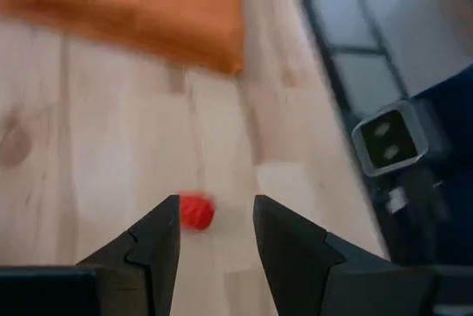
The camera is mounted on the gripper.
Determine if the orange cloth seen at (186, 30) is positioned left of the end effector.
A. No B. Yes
B. Yes
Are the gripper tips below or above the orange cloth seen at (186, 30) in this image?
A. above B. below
B. below
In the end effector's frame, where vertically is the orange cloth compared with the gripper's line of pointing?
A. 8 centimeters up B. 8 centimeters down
A. 8 centimeters up
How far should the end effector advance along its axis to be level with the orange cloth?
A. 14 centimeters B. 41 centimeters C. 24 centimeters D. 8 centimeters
A. 14 centimeters
